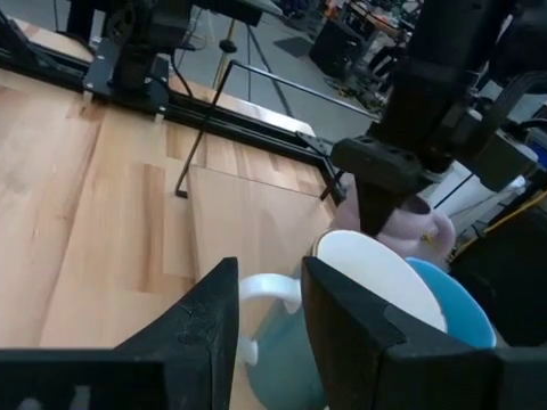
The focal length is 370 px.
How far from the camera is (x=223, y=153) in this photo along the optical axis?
0.589 metres

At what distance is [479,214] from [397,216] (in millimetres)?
2708

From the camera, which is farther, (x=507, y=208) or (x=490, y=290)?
(x=507, y=208)

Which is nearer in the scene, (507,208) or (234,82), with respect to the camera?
(507,208)

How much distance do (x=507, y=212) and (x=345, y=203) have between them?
2737 millimetres

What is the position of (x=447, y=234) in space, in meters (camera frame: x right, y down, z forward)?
(0.156, 0.026, 0.348)

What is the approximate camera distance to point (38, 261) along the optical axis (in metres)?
0.308

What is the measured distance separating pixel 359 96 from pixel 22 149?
4526 millimetres

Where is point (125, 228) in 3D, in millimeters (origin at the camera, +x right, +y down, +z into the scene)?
(-160, 25, 383)

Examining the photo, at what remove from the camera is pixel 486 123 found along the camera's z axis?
278 mm

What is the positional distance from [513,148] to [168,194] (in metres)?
0.353

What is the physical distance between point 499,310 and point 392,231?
2027mm

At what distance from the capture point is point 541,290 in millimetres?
1876

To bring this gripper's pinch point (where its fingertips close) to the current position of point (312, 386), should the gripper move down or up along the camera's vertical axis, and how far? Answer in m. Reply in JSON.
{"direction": "down", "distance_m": 0.099}

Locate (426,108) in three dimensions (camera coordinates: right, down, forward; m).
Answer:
(0.115, -0.073, 0.290)

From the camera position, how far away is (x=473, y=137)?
0.933ft

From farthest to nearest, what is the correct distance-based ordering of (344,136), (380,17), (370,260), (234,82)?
(380,17) → (344,136) → (234,82) → (370,260)

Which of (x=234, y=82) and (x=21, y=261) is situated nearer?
(x=21, y=261)

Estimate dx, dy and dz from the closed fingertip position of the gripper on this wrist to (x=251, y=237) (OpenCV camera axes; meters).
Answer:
(-0.025, 0.016, 0.290)

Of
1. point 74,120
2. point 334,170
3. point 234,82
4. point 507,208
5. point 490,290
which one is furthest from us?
point 234,82

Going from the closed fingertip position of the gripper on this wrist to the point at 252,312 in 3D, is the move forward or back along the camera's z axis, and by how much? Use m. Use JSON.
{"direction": "forward", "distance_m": 0.218}

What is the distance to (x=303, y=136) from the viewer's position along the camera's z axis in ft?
2.446

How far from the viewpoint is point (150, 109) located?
549mm

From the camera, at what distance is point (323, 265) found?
10.1 cm

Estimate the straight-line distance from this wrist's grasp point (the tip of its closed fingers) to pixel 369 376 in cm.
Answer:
4.7

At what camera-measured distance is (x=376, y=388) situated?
65mm

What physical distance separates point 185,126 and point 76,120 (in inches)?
6.68
